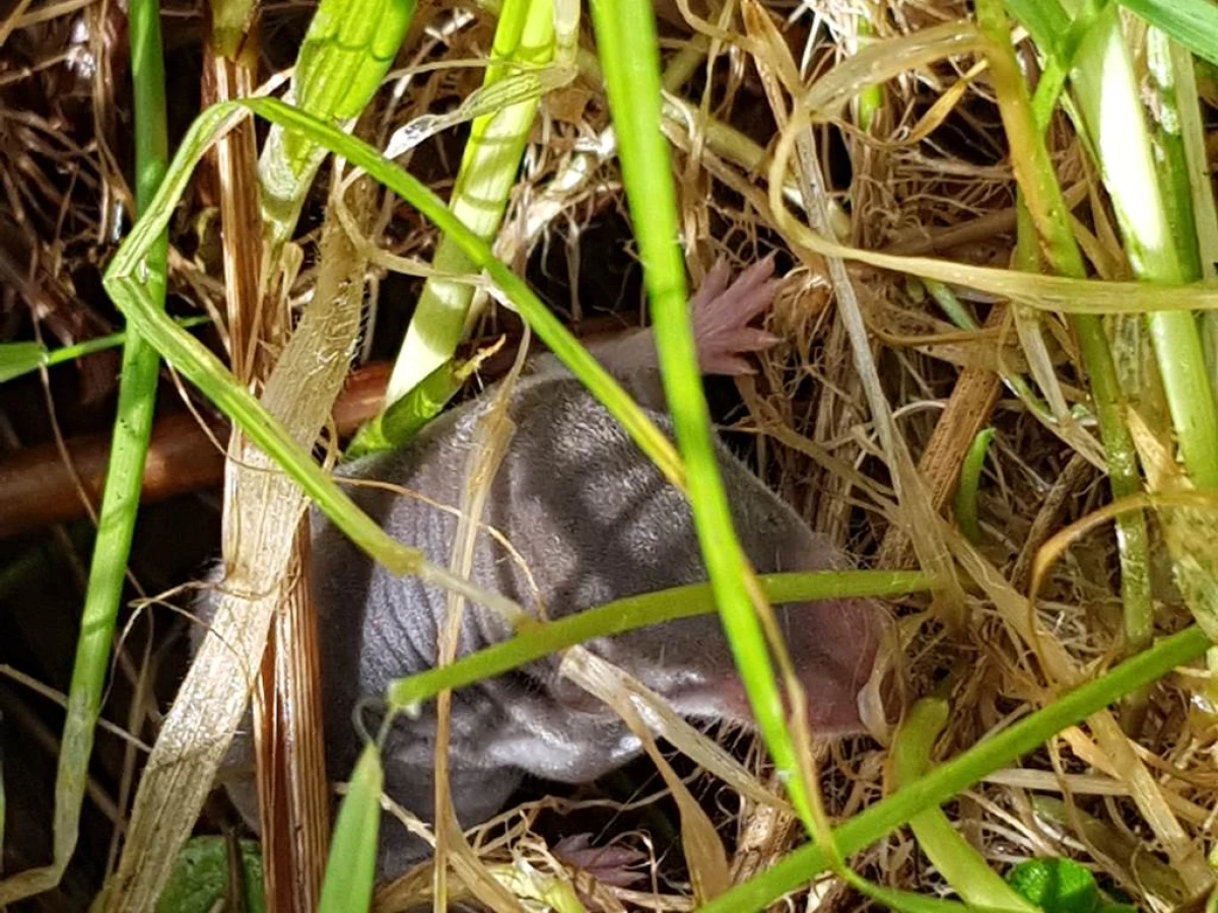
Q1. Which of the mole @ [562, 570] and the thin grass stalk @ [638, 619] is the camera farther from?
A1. The mole

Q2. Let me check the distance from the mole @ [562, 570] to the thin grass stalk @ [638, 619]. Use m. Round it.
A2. 0.05 metres

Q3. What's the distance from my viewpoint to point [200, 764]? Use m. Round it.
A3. 0.22 metres

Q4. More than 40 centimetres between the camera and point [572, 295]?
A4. No

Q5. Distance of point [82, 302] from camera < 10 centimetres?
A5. No

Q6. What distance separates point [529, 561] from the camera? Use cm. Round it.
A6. 24 centimetres

